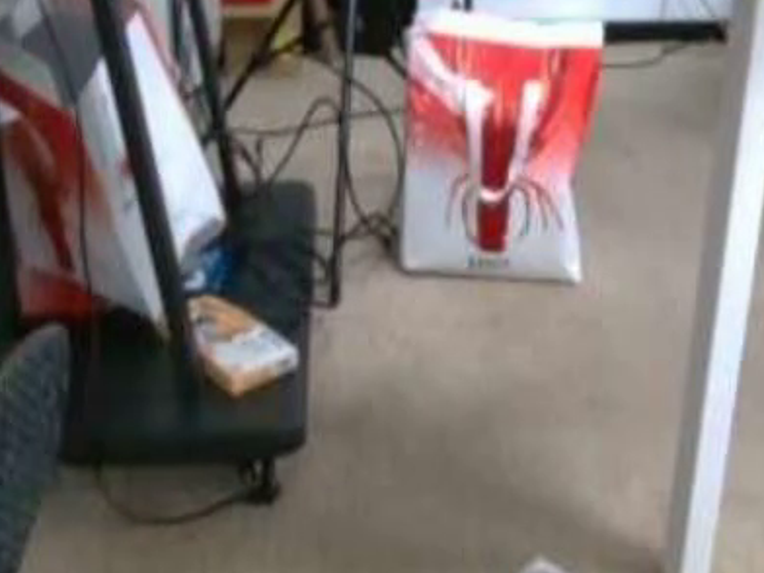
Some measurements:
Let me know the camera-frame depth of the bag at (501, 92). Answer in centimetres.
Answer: ~148.5 cm.
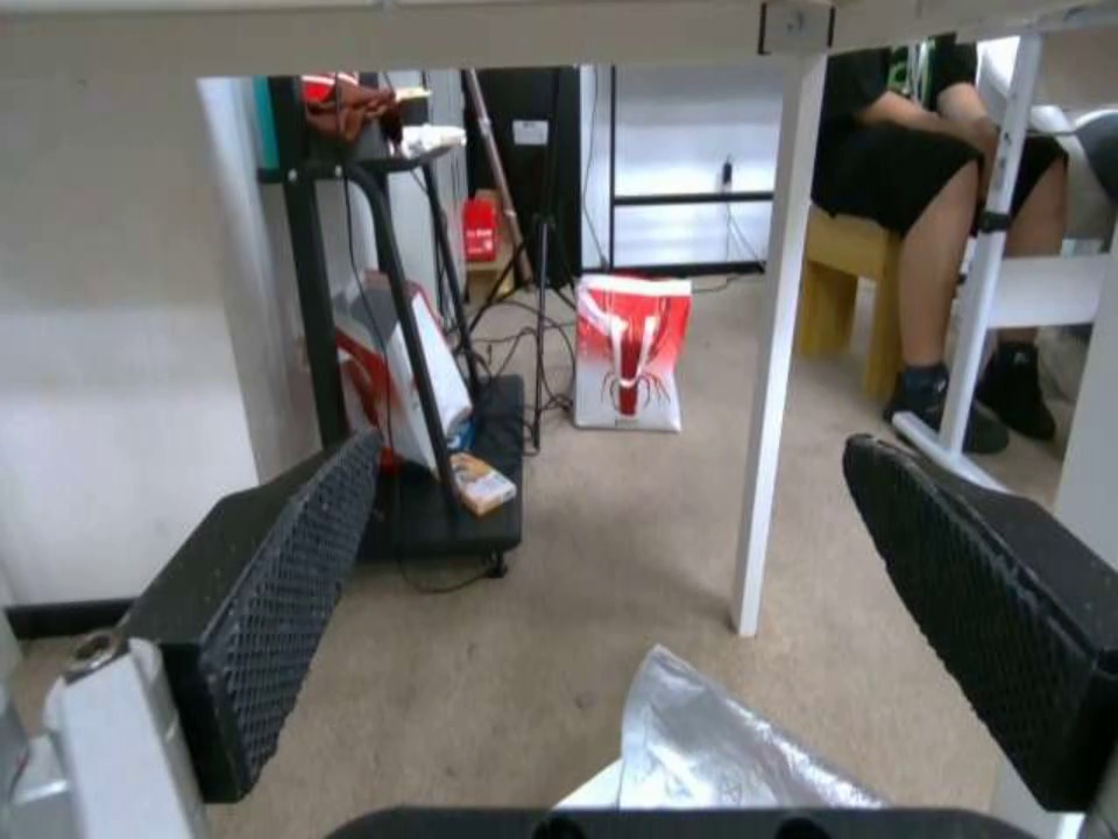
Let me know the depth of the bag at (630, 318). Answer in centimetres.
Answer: ~151.6 cm.
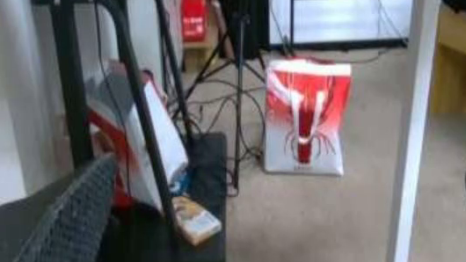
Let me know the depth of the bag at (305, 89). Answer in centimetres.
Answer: ~154.1 cm.
